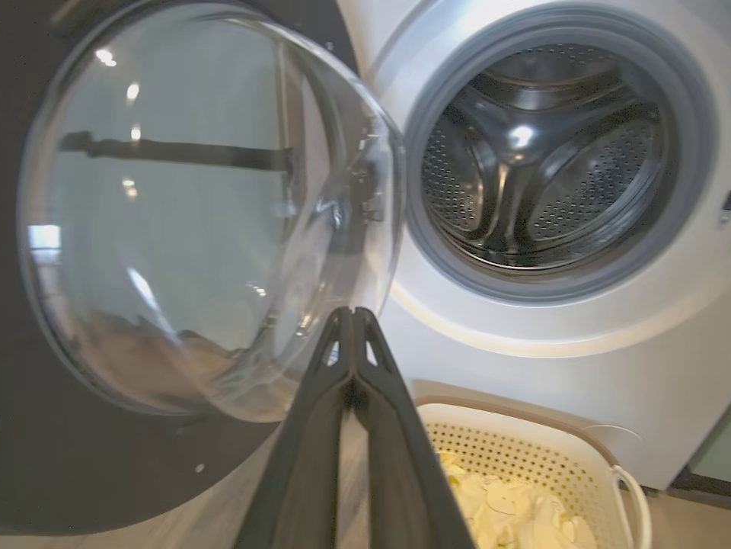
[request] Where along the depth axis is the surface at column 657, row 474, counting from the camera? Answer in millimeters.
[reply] Roughly 569 millimeters from the viewpoint.
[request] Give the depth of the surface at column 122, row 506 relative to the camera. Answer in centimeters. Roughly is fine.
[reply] Maybe 22 centimeters.
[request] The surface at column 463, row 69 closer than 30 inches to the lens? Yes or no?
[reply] Yes
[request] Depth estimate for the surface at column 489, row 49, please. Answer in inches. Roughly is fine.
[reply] Close to 15 inches.
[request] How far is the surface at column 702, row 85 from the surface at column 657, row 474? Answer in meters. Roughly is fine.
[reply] The distance is about 0.55 meters.
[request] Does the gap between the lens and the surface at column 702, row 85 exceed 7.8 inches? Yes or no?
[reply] Yes
